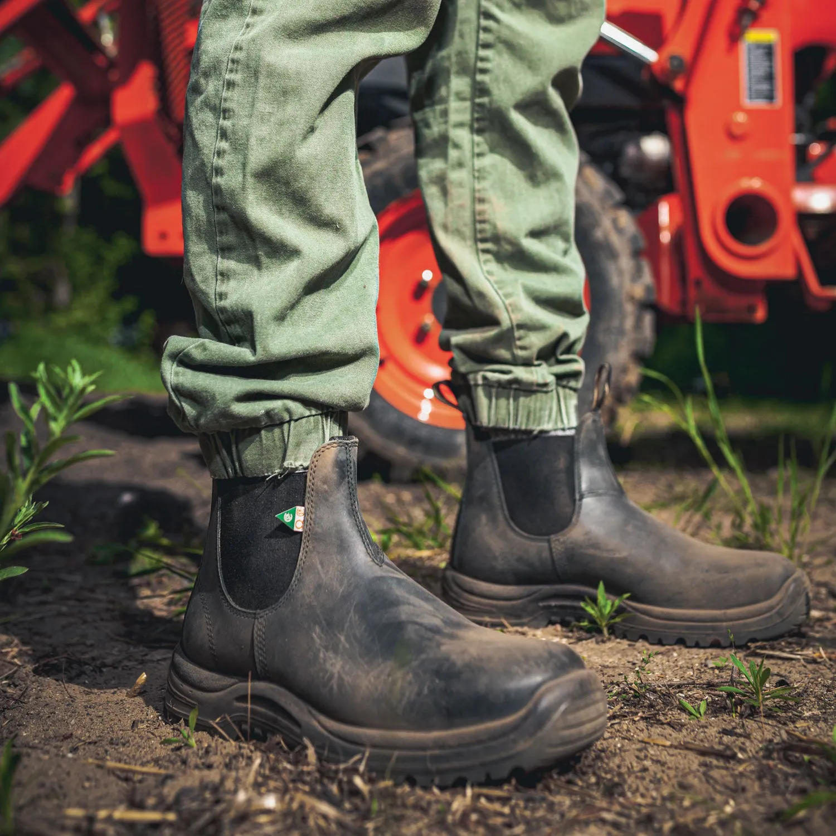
> Check the length of the rubber lug sole at pixel 389,747. Answer in centimeters. Leave out the unit.
27.7
> The black elastic side panel at pixel 258,538 width in centimeters? Leave out the unit.
5.7
> Who is nearer to the camera, the tractor tire at pixel 604,290 or the rubber lug sole at pixel 389,747?
rubber lug sole
